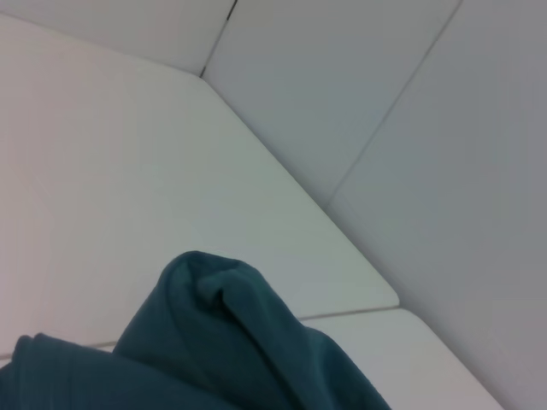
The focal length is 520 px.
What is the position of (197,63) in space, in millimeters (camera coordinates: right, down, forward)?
(-134, -277, 995)

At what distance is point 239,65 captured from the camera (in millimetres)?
947

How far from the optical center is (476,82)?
65.0 centimetres

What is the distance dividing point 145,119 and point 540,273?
532 millimetres

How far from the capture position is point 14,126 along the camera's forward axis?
0.543m

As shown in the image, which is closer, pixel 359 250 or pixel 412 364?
pixel 412 364

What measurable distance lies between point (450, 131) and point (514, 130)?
0.255ft

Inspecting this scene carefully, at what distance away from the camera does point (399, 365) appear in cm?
55.1

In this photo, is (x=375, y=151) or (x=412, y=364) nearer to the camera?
(x=412, y=364)

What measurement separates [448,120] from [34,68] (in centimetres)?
53.4

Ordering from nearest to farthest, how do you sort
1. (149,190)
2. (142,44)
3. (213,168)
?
1. (149,190)
2. (213,168)
3. (142,44)

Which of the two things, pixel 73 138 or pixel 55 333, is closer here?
pixel 55 333

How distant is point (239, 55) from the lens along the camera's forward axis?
947 millimetres

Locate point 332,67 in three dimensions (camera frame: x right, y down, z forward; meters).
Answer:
(0.100, -0.217, 0.805)

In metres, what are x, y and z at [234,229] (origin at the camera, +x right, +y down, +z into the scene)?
(-0.039, 0.024, 0.604)

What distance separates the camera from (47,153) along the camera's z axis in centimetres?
53.3

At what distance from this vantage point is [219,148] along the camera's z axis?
779mm

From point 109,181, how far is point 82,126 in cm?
10.7

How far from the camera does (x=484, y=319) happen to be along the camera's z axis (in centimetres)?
62.5

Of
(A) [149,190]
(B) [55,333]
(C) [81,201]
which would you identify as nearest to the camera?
(B) [55,333]

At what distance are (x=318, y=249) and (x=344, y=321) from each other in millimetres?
129

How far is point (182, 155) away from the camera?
695mm

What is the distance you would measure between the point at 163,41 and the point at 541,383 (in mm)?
773
